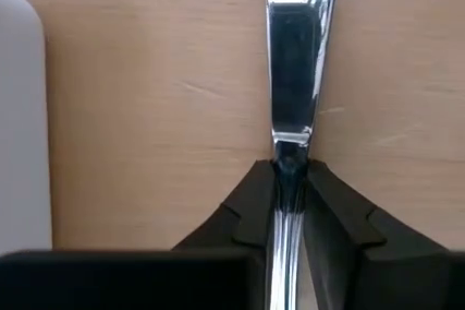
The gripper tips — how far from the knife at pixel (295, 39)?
4.1 centimeters away.
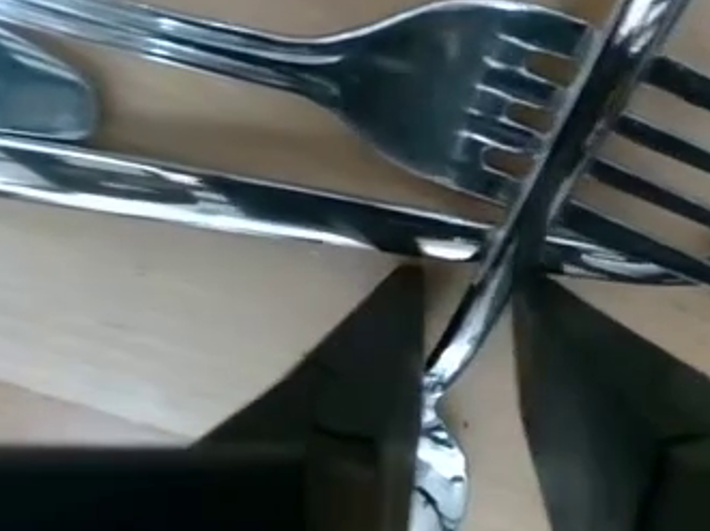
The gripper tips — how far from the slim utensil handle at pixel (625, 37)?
4.6 centimeters away.
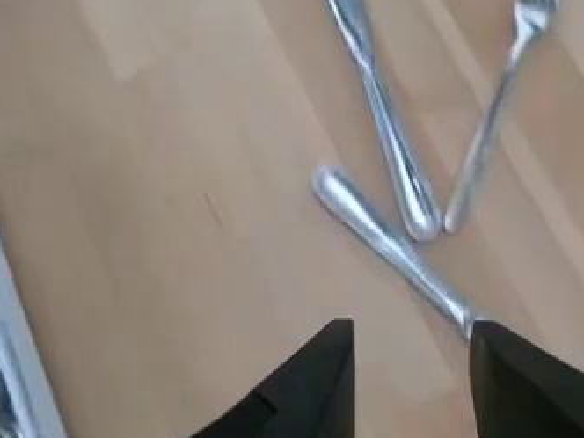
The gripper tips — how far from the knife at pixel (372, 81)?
24.1 centimeters away.
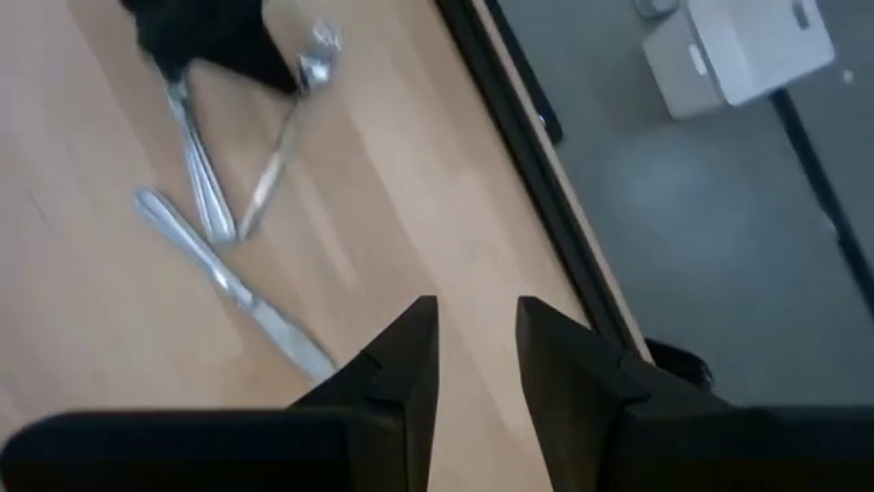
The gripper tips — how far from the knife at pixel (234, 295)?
25.6 centimeters away.
